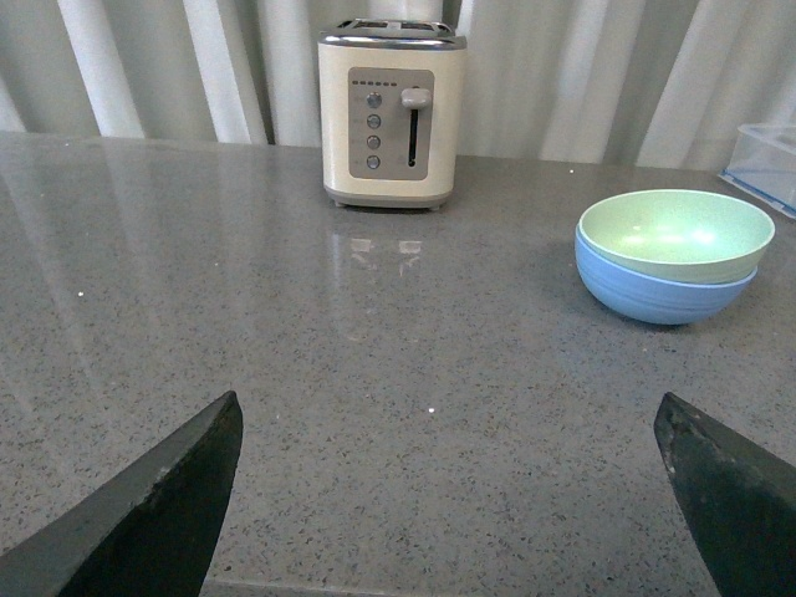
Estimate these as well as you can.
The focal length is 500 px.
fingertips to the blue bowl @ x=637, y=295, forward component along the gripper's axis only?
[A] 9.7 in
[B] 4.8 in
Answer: A
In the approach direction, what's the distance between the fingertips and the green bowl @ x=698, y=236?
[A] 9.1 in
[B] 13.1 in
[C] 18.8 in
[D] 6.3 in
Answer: B
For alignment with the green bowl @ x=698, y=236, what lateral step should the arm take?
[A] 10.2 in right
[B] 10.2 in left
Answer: A
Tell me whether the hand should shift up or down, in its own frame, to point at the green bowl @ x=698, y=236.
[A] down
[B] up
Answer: A
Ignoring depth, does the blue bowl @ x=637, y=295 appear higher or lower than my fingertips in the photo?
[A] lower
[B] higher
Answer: B
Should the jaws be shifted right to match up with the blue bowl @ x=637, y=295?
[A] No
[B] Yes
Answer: B
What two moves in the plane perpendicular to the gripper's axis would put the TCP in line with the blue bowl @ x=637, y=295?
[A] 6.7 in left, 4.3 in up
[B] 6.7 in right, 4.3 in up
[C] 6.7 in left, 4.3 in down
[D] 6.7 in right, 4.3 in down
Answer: D
